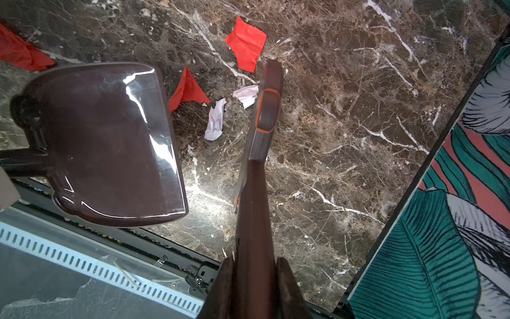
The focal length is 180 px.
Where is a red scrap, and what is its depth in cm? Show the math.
Location: (247, 38)
Endpoints: (228, 35), (260, 54)
Apparent span = √((260 − 228)² + (54 − 35)²) = 37 px
Real span ≈ 6.2 cm
Depth = focal length × real span ÷ apparent span = 180 × 6.2 ÷ 37 = 30.2 cm
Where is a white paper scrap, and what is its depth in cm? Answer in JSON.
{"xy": [215, 125], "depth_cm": 33.6}
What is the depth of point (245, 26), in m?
0.311
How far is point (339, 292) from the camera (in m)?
0.422
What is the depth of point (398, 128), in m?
0.376
